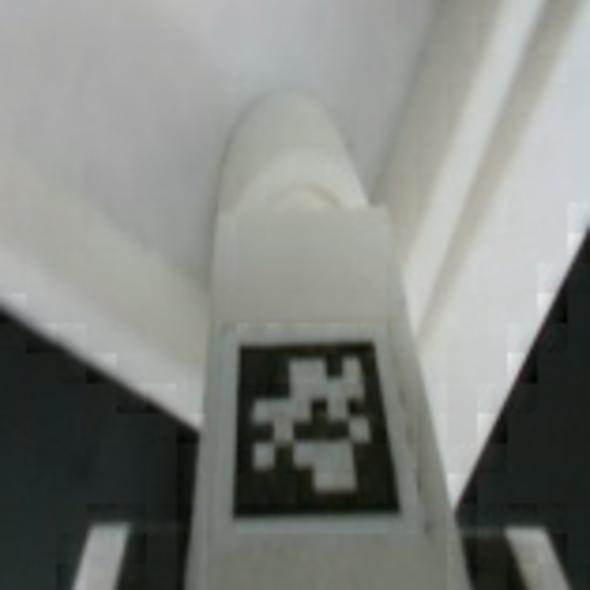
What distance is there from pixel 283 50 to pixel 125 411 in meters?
0.067

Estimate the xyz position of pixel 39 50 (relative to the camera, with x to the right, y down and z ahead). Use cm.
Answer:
(-5.7, -3.0, 12.9)

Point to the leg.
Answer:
[313, 370]

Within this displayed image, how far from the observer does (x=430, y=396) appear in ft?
0.432

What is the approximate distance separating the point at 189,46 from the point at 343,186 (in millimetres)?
41

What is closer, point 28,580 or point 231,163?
point 231,163

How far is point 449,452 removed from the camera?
0.136 meters

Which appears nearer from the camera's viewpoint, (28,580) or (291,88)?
(291,88)

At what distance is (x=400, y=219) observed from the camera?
131 millimetres

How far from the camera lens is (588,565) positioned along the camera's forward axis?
187 mm

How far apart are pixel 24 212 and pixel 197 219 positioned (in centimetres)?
3.9

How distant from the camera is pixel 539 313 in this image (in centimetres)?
13.0

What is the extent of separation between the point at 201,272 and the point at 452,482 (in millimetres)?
66

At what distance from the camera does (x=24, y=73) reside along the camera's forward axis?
13.0cm

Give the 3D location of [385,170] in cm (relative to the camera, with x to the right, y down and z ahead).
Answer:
(2.2, -1.7, 14.4)

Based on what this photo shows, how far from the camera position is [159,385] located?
0.122 m

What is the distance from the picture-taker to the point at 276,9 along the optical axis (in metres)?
0.134

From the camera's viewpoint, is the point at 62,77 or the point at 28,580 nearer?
the point at 62,77
